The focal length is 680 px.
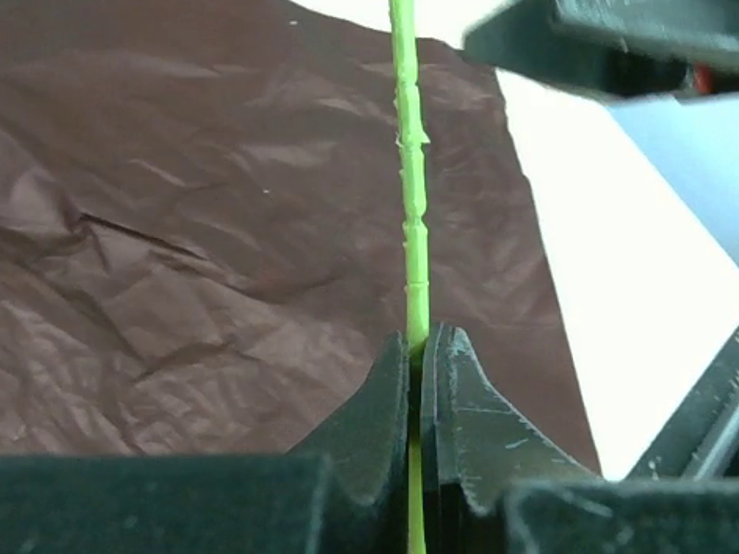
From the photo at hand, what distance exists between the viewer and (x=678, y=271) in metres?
0.63

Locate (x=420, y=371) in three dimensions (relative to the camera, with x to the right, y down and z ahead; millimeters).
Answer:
(9, 17, 119)

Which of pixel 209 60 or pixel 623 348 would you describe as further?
pixel 623 348

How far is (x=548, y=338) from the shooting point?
47.1 centimetres

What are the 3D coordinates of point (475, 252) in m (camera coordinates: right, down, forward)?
(0.077, -0.018, 0.484)

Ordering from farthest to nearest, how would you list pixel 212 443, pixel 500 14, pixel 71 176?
1. pixel 71 176
2. pixel 212 443
3. pixel 500 14

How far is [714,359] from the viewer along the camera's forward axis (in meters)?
0.57

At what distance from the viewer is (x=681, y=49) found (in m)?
0.19

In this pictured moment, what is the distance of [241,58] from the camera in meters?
0.48

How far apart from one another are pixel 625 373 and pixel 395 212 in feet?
0.71

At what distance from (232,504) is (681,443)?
53.1 centimetres

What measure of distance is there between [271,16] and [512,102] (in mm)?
246

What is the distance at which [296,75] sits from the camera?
19.50 inches

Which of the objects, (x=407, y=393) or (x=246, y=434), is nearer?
(x=407, y=393)

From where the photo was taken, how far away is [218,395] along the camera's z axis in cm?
33.7

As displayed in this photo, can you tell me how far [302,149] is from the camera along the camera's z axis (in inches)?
18.03

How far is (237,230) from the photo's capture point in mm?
394

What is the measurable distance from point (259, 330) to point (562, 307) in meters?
0.25

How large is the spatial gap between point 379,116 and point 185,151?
0.17m

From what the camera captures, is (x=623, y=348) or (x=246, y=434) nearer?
(x=246, y=434)

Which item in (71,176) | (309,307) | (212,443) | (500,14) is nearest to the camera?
(500,14)

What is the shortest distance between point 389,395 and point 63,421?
8.94 inches

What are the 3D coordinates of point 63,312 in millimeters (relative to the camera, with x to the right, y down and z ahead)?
(-135, 15, 312)
